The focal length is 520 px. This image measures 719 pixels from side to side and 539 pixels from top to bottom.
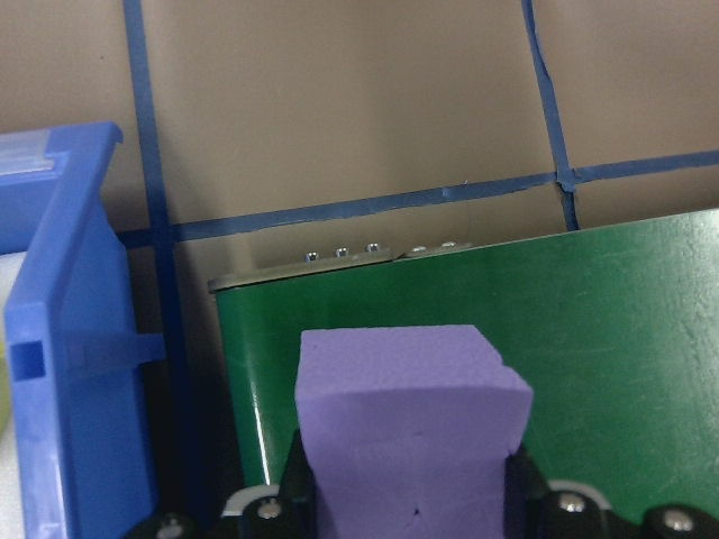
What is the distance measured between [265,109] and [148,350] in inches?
5.98

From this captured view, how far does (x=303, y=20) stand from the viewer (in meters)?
0.316

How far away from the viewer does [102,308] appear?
0.217 m

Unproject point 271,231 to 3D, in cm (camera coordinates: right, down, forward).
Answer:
(-5.3, -2.2, 29.7)

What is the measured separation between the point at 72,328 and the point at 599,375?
0.218 meters

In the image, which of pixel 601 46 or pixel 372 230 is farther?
pixel 601 46

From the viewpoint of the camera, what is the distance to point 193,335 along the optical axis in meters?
0.284

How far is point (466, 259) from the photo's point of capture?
0.236m

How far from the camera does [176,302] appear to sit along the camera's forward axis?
0.285 meters

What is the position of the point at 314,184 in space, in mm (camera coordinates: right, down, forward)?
(-29, -50, 304)

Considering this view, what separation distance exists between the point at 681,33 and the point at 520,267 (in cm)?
23.9

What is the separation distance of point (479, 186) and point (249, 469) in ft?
0.671

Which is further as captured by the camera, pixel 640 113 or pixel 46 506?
pixel 640 113

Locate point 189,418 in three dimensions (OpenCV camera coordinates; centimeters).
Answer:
(-9.4, 7.9, 27.8)

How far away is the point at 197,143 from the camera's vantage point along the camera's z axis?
0.298 meters

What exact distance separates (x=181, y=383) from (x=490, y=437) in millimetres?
194

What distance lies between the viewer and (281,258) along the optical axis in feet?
0.971

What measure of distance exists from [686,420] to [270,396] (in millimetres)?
192

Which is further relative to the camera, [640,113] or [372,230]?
[640,113]

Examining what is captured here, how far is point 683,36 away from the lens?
0.348 m

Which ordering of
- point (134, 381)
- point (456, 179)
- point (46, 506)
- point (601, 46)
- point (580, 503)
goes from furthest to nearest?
1. point (601, 46)
2. point (456, 179)
3. point (134, 381)
4. point (46, 506)
5. point (580, 503)

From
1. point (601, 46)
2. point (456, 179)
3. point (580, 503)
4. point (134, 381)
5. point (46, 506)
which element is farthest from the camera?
point (601, 46)

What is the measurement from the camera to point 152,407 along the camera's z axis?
10.86 inches
